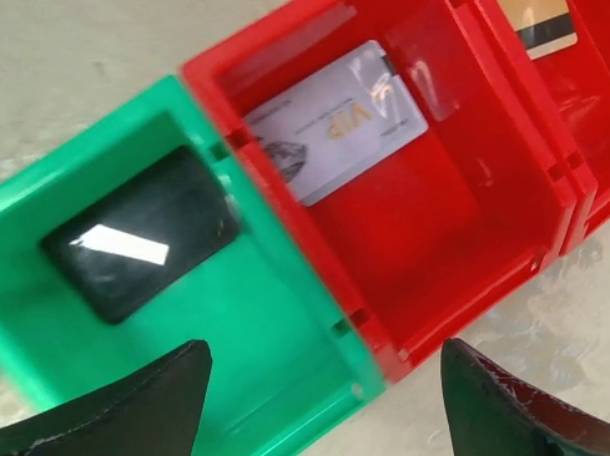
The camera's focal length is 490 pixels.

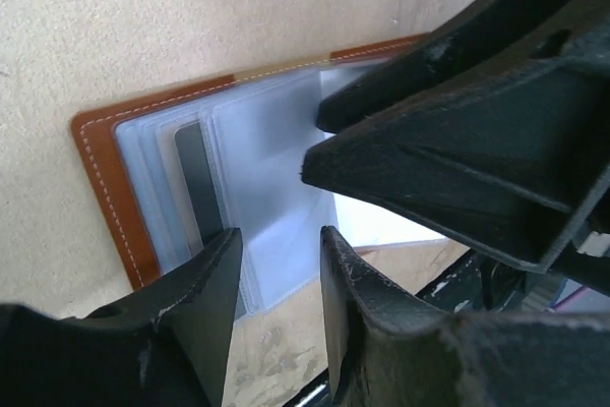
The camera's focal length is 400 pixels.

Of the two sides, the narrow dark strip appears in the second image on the left.
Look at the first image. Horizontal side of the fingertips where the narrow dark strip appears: right
